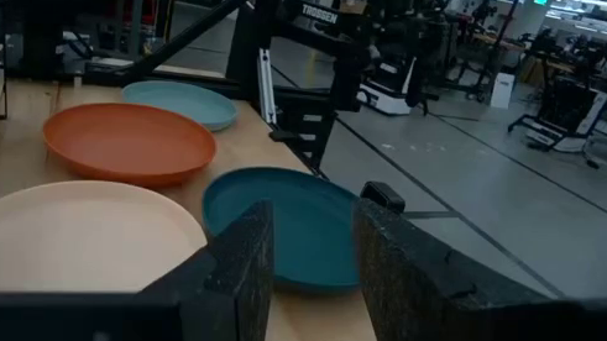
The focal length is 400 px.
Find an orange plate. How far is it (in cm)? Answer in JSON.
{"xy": [127, 142], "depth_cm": 54.0}
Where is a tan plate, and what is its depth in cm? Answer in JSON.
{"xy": [76, 235], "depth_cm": 35.7}
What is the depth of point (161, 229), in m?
0.40
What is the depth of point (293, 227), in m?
0.44
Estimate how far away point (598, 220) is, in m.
3.41
